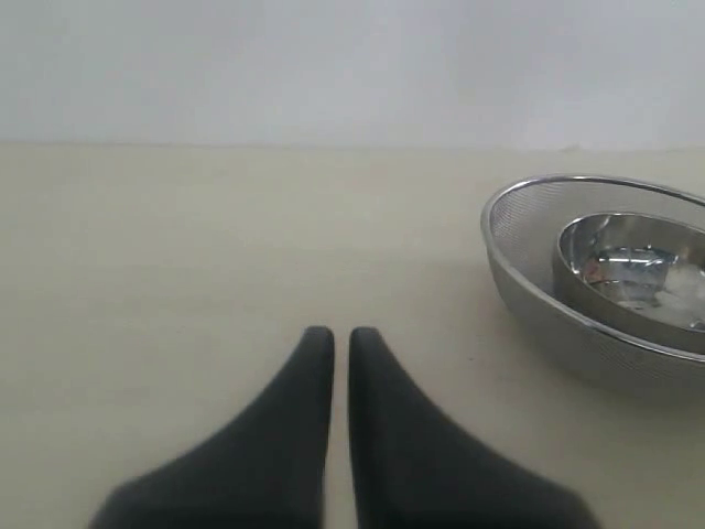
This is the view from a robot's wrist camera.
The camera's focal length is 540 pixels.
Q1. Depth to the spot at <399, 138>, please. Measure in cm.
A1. 68.3

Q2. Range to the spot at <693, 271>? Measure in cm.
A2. 39.4

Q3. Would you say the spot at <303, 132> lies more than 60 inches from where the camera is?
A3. No.

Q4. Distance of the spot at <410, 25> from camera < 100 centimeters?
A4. Yes.

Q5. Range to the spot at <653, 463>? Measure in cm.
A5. 30.1

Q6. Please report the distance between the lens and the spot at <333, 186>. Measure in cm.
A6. 58.5

